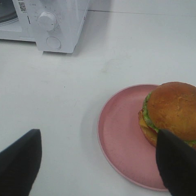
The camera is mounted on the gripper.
What's the distance between the gripper's fingertips and the pink plate at <122, 138>? Reply in plain English.
Answer: It measures 0.270 m.
distance camera the burger at <179, 111>
Reply in plain English.
Answer: It's 0.307 m away.
What side-to-side motion aligns the claw with the burger at <179, 111>? Reply in plain English.
Answer: Maybe 0.123 m right.
